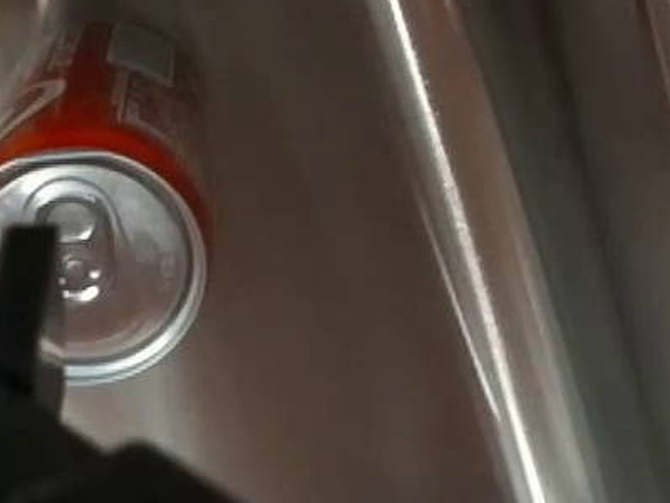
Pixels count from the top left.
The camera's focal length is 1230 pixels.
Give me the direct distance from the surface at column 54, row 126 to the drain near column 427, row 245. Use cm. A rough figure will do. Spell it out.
not in view
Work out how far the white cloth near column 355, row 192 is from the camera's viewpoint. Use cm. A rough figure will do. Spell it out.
not in the image
Please report the distance between the lens and the surface at column 175, row 198. Use cm. A rough figure will do. Spell it out.
twenty-five centimetres
How far away from the viewer does the surface at column 297, row 109 sit? Use cm. A rough figure will do. Spell it out.
thirty-three centimetres
